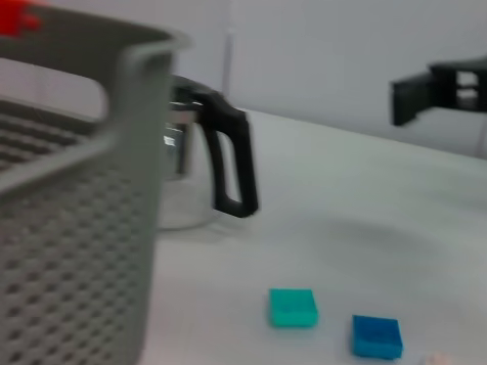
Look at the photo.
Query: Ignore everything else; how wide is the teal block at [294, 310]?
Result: About 3.2 cm across.
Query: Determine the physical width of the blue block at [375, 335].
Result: Around 3.2 cm across.
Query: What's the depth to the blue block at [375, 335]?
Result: The depth is 41.1 cm.
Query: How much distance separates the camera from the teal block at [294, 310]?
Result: The depth is 42.7 cm.
